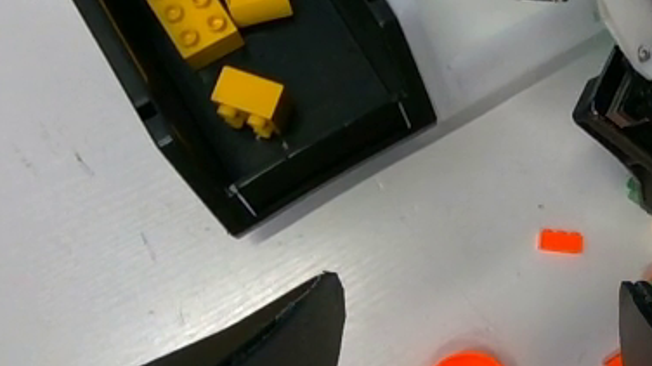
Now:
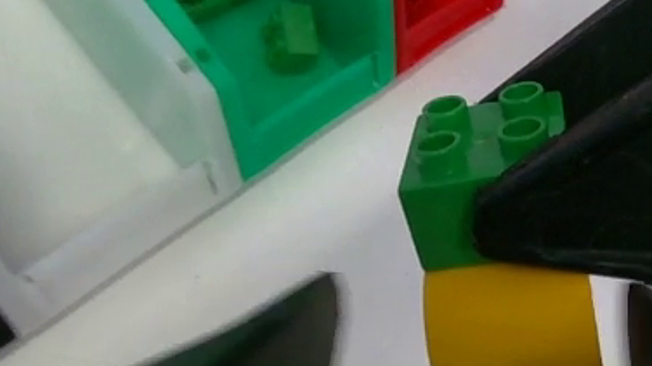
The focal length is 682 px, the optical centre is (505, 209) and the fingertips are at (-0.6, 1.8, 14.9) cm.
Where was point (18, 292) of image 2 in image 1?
[440, 74]
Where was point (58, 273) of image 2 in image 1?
[469, 66]
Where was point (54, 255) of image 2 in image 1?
[468, 53]
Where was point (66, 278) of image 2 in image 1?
[475, 72]
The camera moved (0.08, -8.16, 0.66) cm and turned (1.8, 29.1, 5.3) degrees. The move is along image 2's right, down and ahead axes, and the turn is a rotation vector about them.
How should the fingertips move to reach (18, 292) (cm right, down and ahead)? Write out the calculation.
In image 1: (440, 74)
Lens distortion: small
Corrected for the turn = (440, 74) rotated by (-1.8, -29.1, -5.3) degrees = (22, 97)
Parallax in y = 97 - 292 = -195 px
Pixels from centre = 97 - 209 = -112 px
Depth = (focal length * move down - pixels from centre * move ahead) / parallax = (682 * (-8.16) - (-112) * 0.66) / (-195) = (-5565.12 - (-73.92)) / (-195) = -5491.2 / (-195) = 28.2 cm
Right of the camera ≈ -20.5 cm
Down from the camera ≈ 3.5 cm
From the fingertips = (right, down, depth) - fingertips = (-20.5, 3.5, 28.2) - (-0.6, 1.8, 14.9) = (-19.9, 1.7, 13.3) cm
Would the fingertips close on that exact spot? no
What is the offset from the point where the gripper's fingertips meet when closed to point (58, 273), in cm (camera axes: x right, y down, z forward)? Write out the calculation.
In image 1: (469, 66)
Lens distortion: small
Corrected for the turn = (469, 66) rotated by (-1.8, -29.1, -5.3) degrees = (63, 87)
Parallax in y = 87 - 273 = -186 px
Pixels from centre = 87 - 209 = -122 px
Depth = (focal length * move down - pixels from centre * move ahead) / parallax = (682 * (-8.16) - (-122) * 0.66) / (-186) = (-5565.12 - (-80.52)) / (-186) = -5484.6 / (-186) = 29.5 cm
Right of the camera ≈ -19.7 cm
Down from the camera ≈ 2.8 cm
From the fingertips = (right, down, depth) - fingertips = (-19.7, 2.8, 29.5) - (-0.6, 1.8, 14.9) = (-19.1, 1.0, 14.6) cm
Would the fingertips close on that exact spot? no
